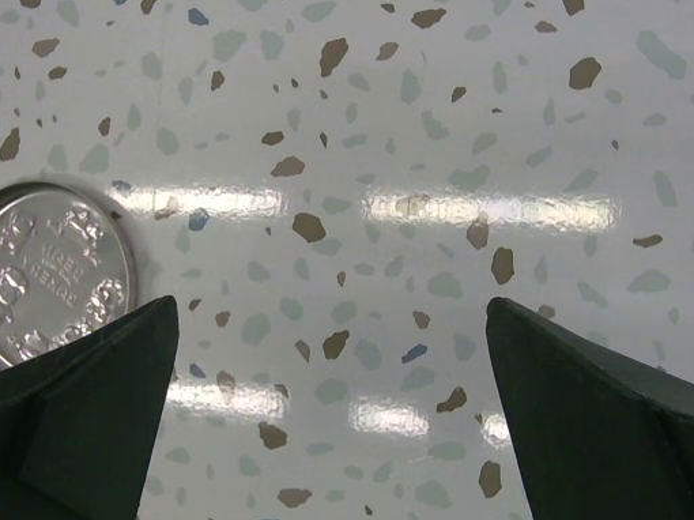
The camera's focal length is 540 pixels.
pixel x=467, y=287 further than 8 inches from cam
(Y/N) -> Y
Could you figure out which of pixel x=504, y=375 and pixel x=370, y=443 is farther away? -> pixel x=370, y=443
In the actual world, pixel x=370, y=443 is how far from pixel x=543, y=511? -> 8.3 inches
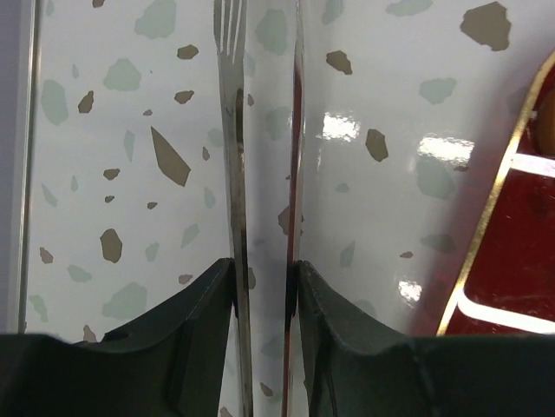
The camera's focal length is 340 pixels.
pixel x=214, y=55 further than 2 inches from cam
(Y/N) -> Y
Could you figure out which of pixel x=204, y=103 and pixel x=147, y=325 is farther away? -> pixel x=204, y=103
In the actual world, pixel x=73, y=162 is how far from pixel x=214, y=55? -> 3.9 inches
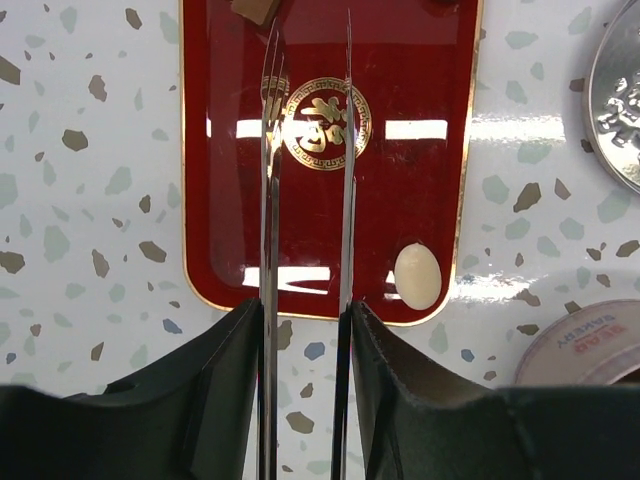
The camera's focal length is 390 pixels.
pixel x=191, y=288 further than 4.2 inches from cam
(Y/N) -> Y
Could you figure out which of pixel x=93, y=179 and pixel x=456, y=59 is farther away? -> pixel x=93, y=179
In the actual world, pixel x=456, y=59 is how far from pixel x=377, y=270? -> 5.3 inches
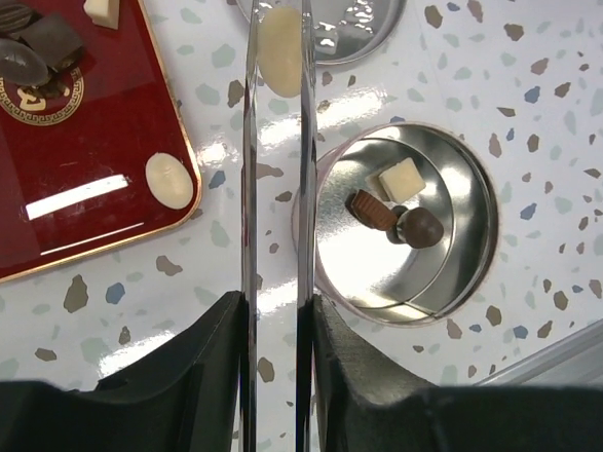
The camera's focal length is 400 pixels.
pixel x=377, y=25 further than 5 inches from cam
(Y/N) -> Y
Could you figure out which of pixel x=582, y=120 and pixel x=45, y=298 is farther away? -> pixel x=582, y=120
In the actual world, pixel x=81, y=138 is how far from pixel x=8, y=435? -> 11.2 inches
